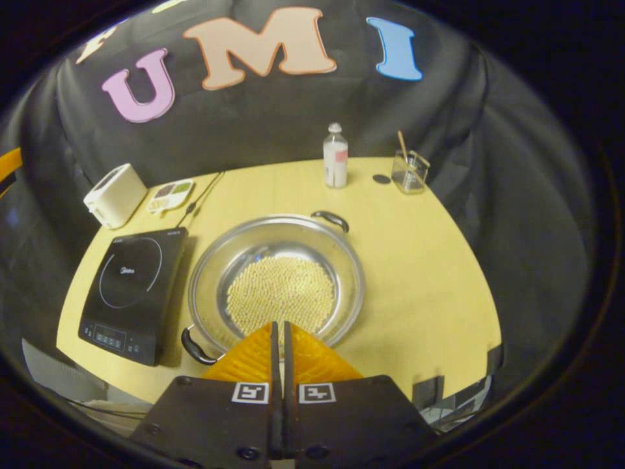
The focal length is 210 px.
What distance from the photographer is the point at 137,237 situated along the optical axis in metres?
0.382

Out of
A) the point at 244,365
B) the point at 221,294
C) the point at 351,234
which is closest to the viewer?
the point at 244,365

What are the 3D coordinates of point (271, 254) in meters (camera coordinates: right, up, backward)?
(-0.081, -0.045, -0.411)

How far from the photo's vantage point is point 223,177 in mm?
648

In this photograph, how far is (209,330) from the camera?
0.845 feet

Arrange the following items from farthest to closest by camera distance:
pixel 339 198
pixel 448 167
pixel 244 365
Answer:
pixel 448 167, pixel 339 198, pixel 244 365

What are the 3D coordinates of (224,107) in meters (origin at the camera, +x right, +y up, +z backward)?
(-0.238, 0.427, -0.463)

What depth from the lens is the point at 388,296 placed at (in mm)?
341

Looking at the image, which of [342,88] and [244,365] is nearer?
[244,365]

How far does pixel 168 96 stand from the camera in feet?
1.219

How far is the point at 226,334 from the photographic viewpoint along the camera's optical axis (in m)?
0.278

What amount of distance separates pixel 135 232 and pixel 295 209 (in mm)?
505

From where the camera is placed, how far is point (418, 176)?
49.3 centimetres

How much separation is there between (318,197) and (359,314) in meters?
0.348

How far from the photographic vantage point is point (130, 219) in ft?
1.698

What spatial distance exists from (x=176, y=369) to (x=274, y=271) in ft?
0.955

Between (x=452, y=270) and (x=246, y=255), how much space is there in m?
0.436

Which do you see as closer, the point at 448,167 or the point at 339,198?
the point at 339,198

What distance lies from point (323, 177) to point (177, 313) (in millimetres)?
555

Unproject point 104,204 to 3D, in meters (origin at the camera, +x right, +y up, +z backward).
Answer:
(-0.624, 0.115, -0.388)

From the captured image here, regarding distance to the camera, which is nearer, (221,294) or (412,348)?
(412,348)

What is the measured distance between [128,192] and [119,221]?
12.5cm

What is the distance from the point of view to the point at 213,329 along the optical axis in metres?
0.269
